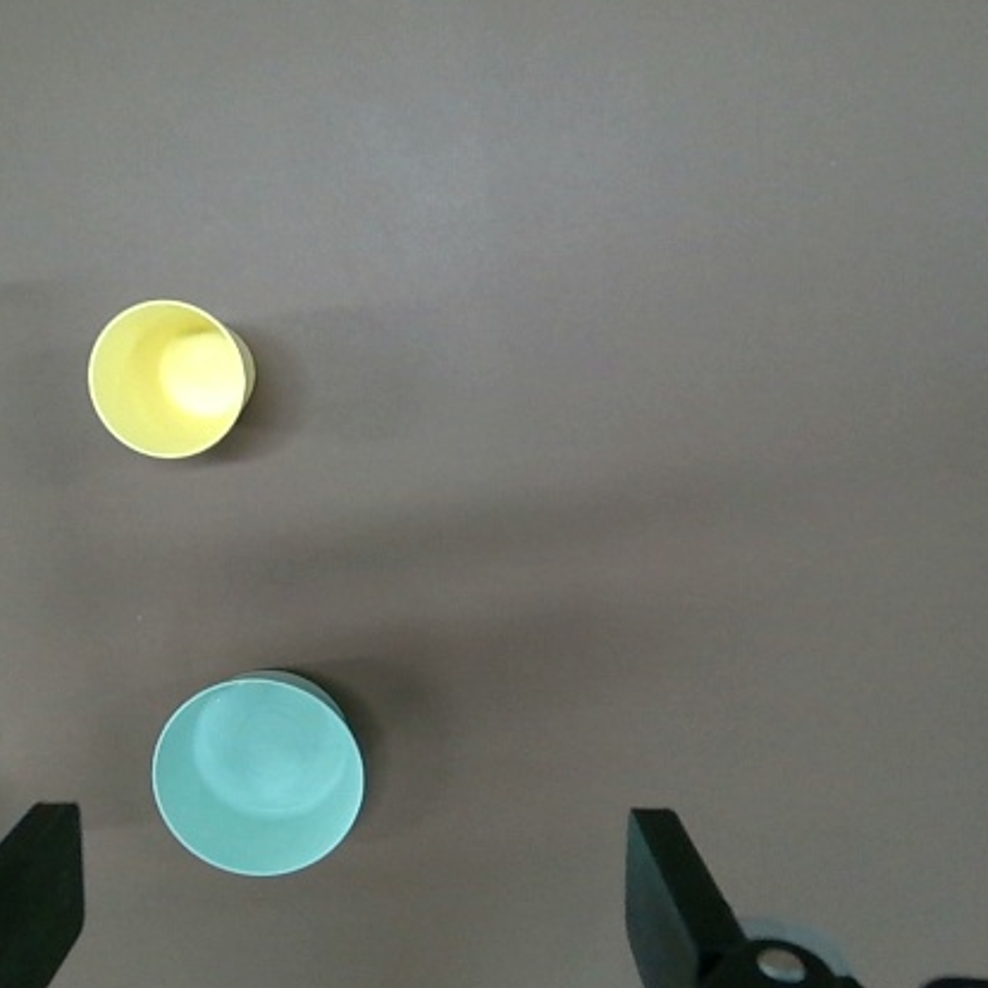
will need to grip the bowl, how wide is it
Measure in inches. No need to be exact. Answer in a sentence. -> The bowl is approximately 5 in in width.
